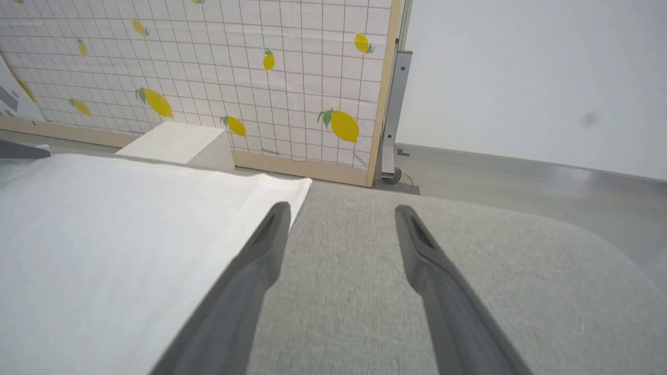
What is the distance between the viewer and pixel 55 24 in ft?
2.154

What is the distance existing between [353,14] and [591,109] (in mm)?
672

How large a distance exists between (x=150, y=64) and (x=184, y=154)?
10.47 inches

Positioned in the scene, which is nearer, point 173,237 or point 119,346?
point 119,346

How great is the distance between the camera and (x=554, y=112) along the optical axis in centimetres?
69.8

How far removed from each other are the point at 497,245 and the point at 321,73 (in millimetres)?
515

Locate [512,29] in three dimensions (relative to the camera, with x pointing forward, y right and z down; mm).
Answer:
(605, 420, -372)

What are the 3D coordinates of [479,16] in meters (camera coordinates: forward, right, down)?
(0.604, 0.340, -0.398)

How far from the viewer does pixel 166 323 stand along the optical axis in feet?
0.503

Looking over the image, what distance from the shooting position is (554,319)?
0.181m

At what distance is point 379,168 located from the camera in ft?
2.618

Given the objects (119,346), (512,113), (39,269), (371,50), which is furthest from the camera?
(512,113)

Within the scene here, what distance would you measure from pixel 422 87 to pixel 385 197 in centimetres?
57.9

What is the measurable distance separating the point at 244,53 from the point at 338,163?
358mm

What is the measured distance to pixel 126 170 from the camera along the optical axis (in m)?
0.273

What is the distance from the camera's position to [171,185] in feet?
0.838

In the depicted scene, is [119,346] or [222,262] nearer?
[119,346]

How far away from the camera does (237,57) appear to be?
62.1 centimetres

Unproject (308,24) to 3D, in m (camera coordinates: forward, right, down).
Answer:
(0.547, -0.052, -0.340)

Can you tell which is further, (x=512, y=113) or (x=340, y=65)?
(x=512, y=113)

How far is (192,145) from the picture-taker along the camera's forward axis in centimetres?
68.9

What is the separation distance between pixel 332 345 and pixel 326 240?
0.077 meters

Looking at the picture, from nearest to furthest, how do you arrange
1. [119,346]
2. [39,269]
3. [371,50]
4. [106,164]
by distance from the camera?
[119,346] → [39,269] → [106,164] → [371,50]
